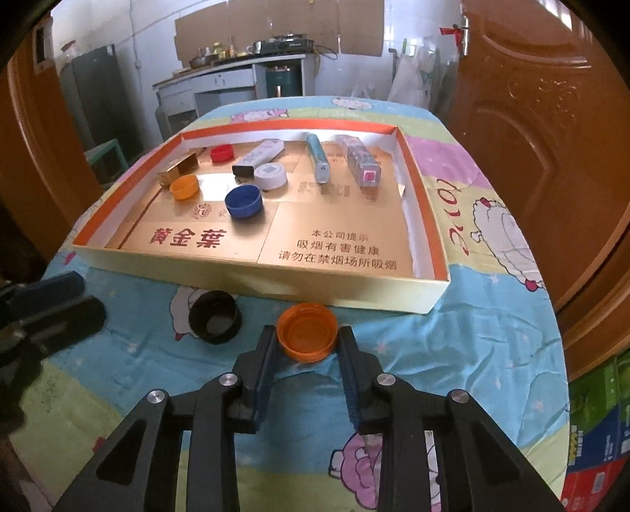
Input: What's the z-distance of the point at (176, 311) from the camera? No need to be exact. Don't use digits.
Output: one hundred thirty-eight millimetres
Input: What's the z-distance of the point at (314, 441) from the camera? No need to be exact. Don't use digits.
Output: ninety millimetres
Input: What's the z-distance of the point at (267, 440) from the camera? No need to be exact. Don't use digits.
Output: ninety millimetres
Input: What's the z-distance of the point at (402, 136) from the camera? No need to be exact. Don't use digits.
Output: two hundred thirty-four millimetres
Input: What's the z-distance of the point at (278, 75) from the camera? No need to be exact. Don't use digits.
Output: one thousand three hundred forty-two millimetres
